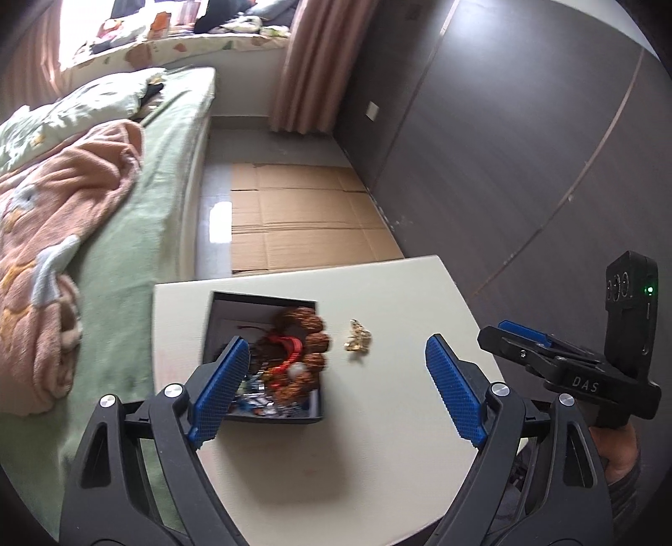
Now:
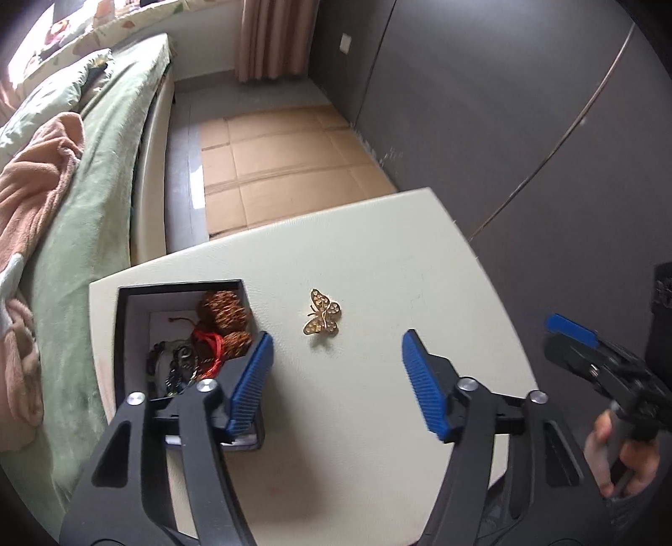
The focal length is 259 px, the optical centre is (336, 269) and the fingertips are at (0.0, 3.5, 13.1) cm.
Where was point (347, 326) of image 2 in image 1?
[376, 349]
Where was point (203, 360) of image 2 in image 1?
[271, 358]
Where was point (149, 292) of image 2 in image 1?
[232, 300]
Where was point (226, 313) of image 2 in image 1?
[311, 321]
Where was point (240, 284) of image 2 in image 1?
[316, 305]
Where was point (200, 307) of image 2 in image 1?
[277, 317]
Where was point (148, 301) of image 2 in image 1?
[227, 308]
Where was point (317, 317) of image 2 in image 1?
[355, 339]
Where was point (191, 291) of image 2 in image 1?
[270, 305]
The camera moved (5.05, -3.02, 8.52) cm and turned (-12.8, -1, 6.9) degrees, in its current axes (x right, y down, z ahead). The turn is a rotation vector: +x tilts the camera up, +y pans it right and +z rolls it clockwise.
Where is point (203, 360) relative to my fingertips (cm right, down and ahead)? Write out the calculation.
Same point in image 1: (271, 358)
Lens distortion: too large to triangulate
Estimated depth ≈ 17.7 cm
Right of the camera ≈ -10.6 cm
Down from the camera ≈ 7.3 cm
From the fingertips = (right, down, depth) - fingertips = (-10.6, 7.3, 17.7) - (0.0, 3.5, 13.1) = (-10.6, 3.8, 4.6) cm
Between the fingers? no
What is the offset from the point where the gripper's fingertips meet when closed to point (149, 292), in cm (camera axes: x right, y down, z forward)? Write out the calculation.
Same point in image 1: (232, 300)
Lens distortion: too large to triangulate
Estimated depth ≈ 16.0 cm
Right of the camera ≈ -14.4 cm
Down from the camera ≈ 1.8 cm
From the fingertips = (right, down, depth) - fingertips = (-14.4, 1.8, 16.0) - (0.0, 3.5, 13.1) = (-14.4, -1.7, 2.9) cm
Between the fingers? no
